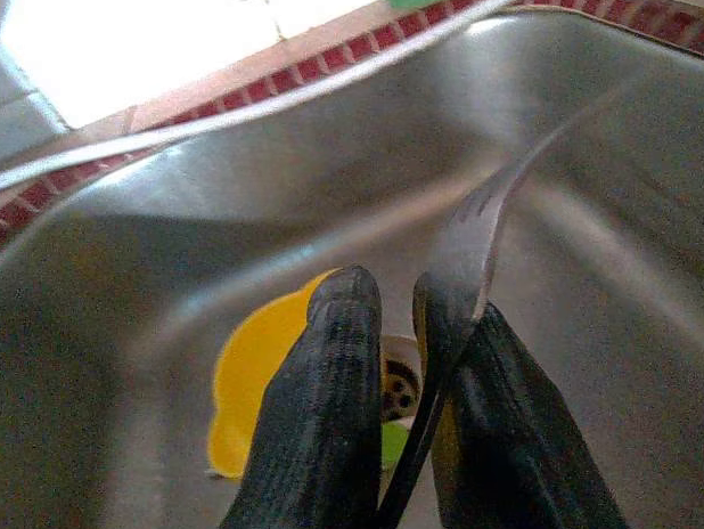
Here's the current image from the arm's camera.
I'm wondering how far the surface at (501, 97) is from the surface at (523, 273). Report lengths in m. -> Somewhere around 0.131 m.
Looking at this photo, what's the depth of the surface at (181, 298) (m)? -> Roughly 0.372 m from the viewpoint.
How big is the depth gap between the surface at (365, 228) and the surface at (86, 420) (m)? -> 0.084 m.
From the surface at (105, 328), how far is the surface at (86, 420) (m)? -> roughly 0.067 m
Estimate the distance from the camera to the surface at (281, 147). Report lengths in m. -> Somewhere near 0.330 m.
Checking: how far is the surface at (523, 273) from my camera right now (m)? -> It's roughly 0.338 m from the lens.
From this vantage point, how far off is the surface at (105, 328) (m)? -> Approximately 0.340 m.
